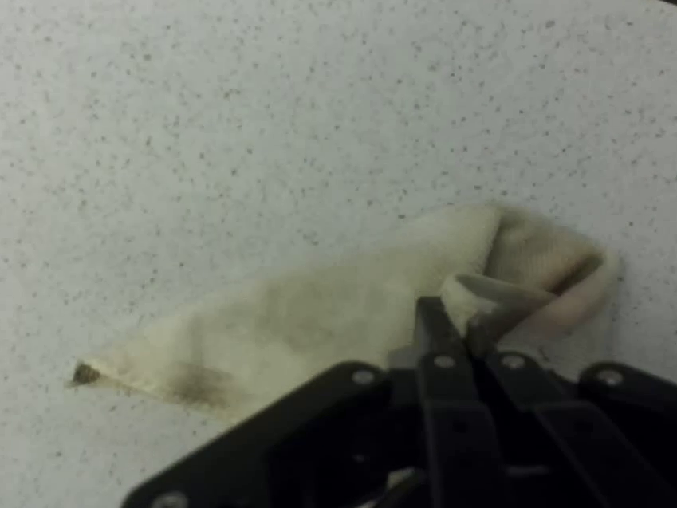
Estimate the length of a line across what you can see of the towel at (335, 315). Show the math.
Physical size ≈ 20.8 cm
Opposite edges: (100, 350), (616, 275)
Size in pixels = sqrt((616 - 100)^2 + (350 - 275)^2) = 521 px
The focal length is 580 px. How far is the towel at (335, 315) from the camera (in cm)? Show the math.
Distance from the camera = focal length * physical size / size in pixels = 580 * 20.8 / 521 = 23.2 cm
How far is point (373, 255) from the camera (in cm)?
21.9
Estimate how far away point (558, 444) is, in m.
0.094
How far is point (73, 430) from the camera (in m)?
0.260
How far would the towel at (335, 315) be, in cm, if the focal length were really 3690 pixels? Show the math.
Distance from the camera = focal length * physical size / size in pixels = 3690 * 20.8 / 521 = 147.3 cm
